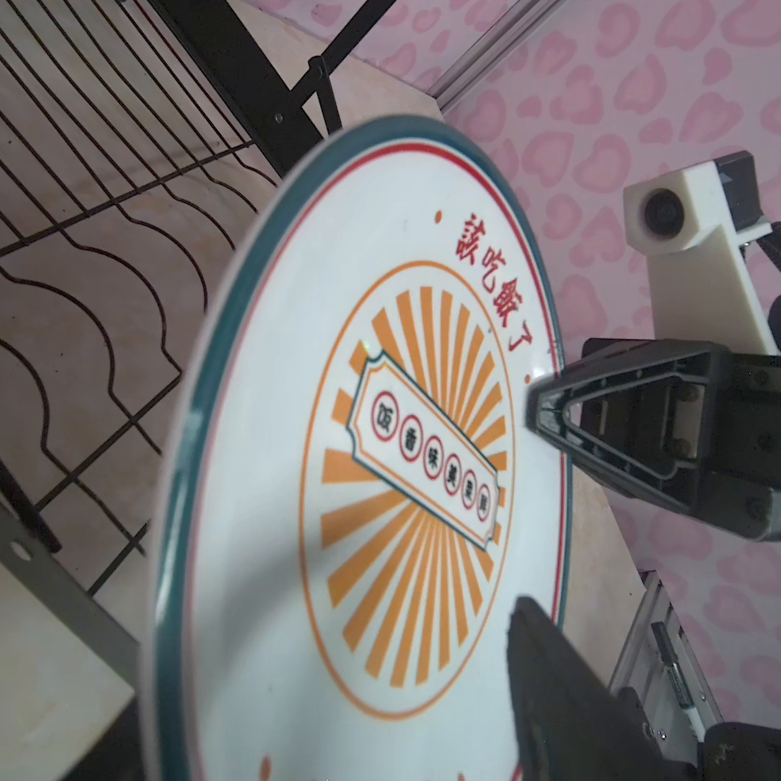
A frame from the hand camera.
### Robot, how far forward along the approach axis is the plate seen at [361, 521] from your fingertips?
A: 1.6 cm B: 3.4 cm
A

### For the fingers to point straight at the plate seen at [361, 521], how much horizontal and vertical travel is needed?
left by 0.1 cm, up by 1.0 cm

